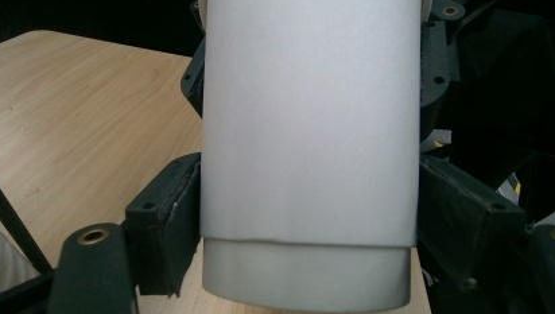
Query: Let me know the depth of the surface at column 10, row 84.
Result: 0.361 metres
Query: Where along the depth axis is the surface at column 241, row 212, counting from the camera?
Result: 0.065 metres
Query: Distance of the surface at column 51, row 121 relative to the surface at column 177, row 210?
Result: 0.346 metres
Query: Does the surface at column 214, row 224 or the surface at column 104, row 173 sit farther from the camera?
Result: The surface at column 104, row 173
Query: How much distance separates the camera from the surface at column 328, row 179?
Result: 0.062 metres
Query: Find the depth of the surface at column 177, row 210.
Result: 0.069 metres
